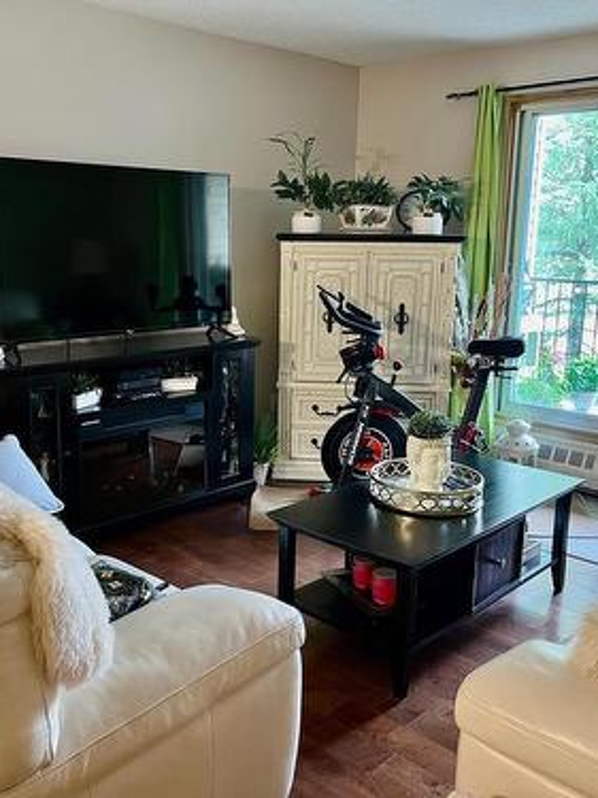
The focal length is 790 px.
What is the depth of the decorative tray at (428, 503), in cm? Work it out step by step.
Endpoints: (368, 484), (484, 491)
Real size ≈ 38.8 cm
Apparent size = √((484 − 368)² + (491 − 484)²) = 116 px
Distance = focal length × real size / apparent size = 790 × 38.8 / 116 = 264.2 cm
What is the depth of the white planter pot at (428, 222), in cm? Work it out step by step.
Endpoints: (408, 223), (443, 223)
Real size ≈ 19.2 cm
Apparent size = 443 − 408 = 35 px
Distance = focal length × real size / apparent size = 790 × 19.2 / 35 = 433.4 cm
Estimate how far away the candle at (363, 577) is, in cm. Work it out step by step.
Endpoints: (363, 559), (360, 591)
Real size ≈ 11.0 cm
Apparent size = √((363 − 360)² + (591 − 559)²) = 32 px
Distance = focal length × real size / apparent size = 790 × 11.0 / 32 = 271.6 cm
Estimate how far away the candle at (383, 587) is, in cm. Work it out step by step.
Endpoints: (384, 568), (383, 606)
Real size ≈ 12.5 cm
Apparent size = √((384 − 383)² + (606 − 568)²) = 38 px
Distance = focal length × real size / apparent size = 790 × 12.5 / 38 = 259.9 cm
